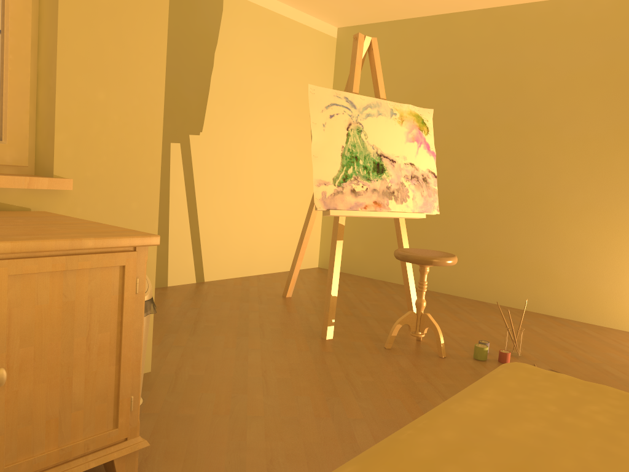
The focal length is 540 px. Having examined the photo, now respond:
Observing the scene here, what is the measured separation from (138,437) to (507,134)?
3756 millimetres

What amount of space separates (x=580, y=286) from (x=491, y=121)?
4.81 ft

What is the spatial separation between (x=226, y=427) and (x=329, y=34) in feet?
14.1

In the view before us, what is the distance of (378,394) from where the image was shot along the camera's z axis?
237cm

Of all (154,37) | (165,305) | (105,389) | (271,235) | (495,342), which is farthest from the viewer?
(271,235)

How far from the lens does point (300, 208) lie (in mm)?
5284

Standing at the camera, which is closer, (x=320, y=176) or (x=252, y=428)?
(x=252, y=428)

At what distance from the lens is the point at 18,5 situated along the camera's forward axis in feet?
6.33

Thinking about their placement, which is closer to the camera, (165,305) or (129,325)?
(129,325)

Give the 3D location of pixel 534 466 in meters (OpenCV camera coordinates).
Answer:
(0.40, 0.42, 0.99)

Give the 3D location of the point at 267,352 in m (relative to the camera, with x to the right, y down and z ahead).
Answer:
(-0.24, 0.60, 2.82)

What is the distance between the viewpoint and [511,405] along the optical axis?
127 cm

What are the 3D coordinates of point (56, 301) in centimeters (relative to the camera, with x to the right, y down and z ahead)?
(-63, 16, 134)

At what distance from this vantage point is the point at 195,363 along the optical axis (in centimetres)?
257

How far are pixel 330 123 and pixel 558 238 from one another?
7.06 feet

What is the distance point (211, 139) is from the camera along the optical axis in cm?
432

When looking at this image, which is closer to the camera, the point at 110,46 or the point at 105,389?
the point at 105,389

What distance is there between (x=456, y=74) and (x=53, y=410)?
4175mm

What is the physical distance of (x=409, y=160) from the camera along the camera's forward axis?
3544 mm

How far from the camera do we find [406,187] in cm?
350

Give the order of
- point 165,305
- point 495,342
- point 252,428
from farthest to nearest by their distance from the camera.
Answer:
point 165,305
point 495,342
point 252,428

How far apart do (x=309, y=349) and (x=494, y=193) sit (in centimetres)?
236

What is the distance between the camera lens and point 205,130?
4.26m
